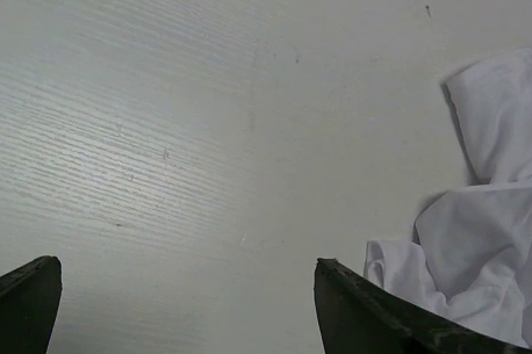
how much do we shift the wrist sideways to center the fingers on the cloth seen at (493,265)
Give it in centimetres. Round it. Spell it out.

Twenty centimetres right.

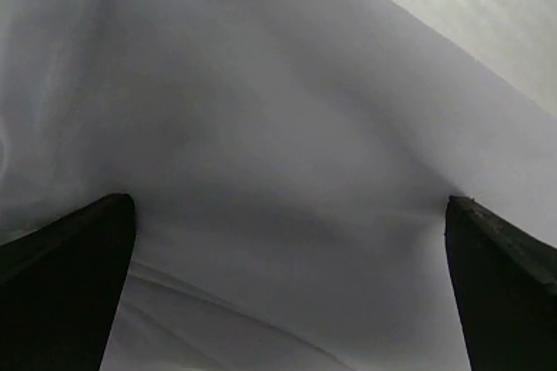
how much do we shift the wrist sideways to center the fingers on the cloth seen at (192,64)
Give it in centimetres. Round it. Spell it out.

Two centimetres left.

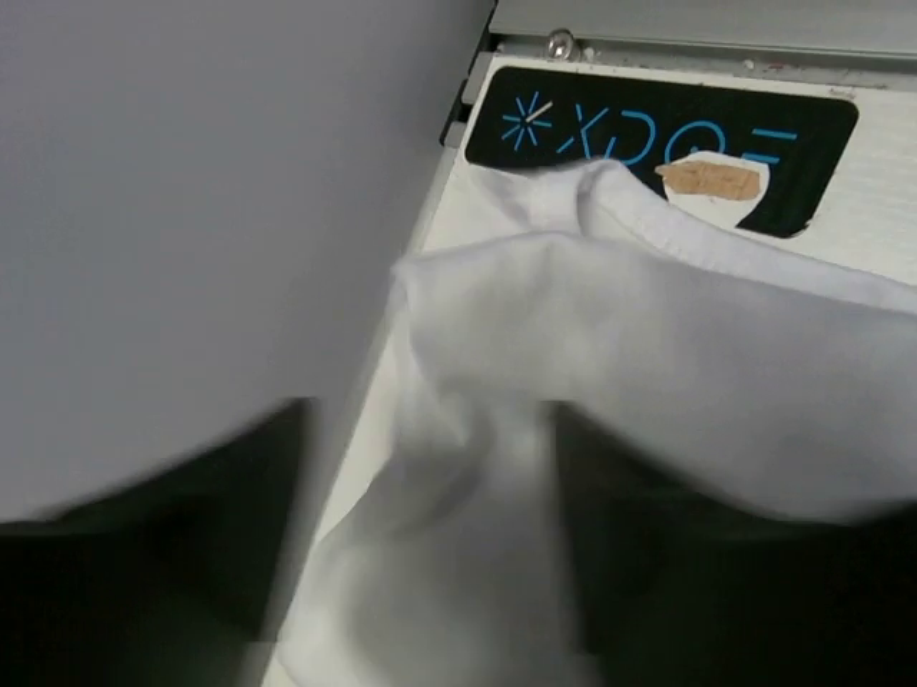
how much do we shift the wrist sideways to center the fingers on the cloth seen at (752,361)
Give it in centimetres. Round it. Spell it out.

Eight centimetres right.

